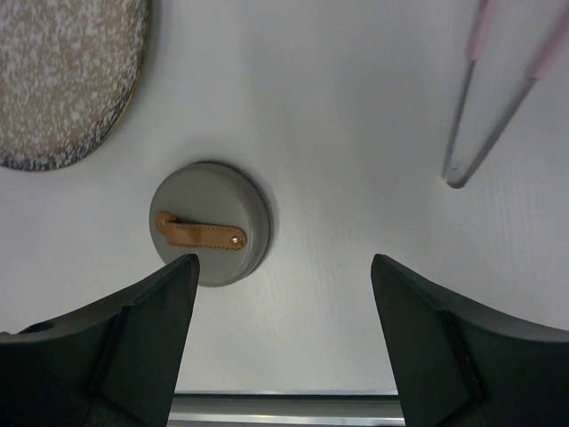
1. If the image is split into two equal columns numbered 0 and 1 from the right, which holds the speckled plate located at column 72, row 53, column 1 or column 0?
column 1
2. If you kept only the pixel columns with index above width / 2, would the part of the speckled plate located at column 72, row 53 still be visible?
no
